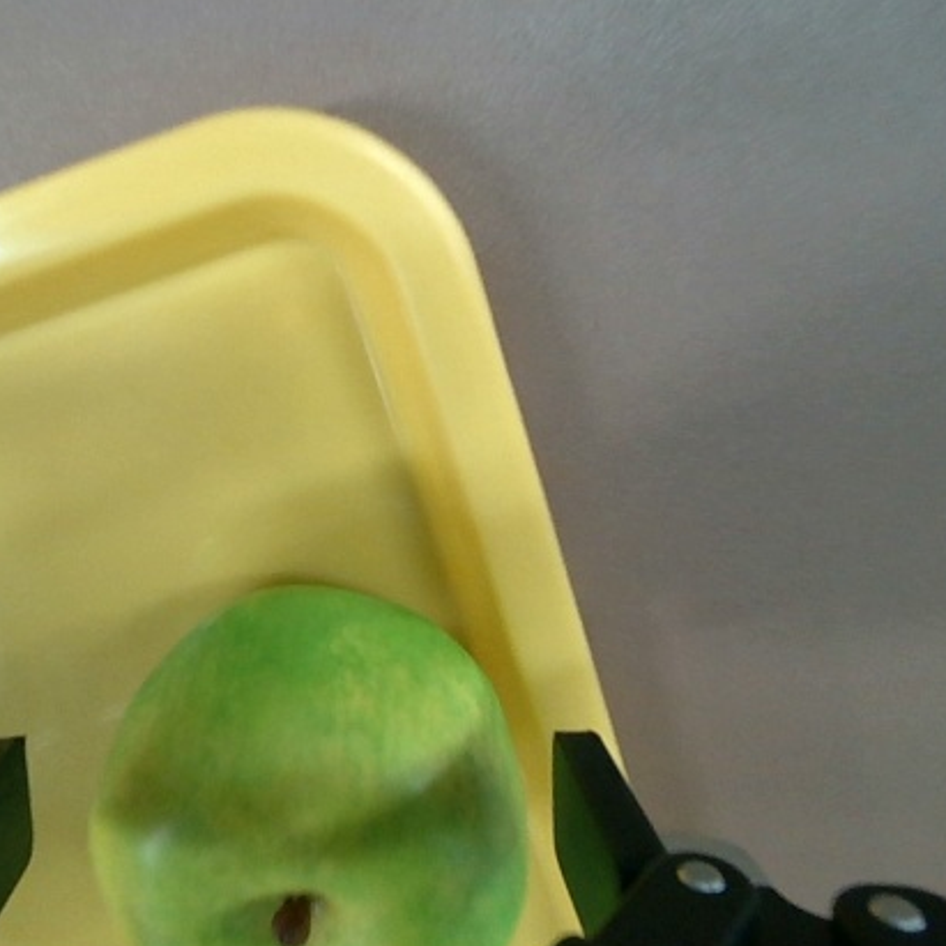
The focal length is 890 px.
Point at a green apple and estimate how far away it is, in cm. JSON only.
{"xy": [311, 783], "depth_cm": 14.0}
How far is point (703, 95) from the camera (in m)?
0.171
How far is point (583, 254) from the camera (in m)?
0.180
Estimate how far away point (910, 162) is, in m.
0.173
